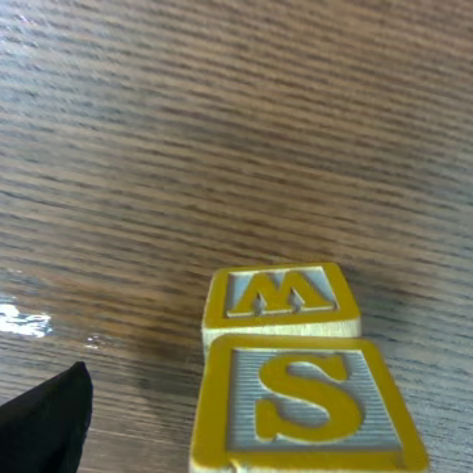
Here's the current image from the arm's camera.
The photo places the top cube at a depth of 3 inches.
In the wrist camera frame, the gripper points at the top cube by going up.
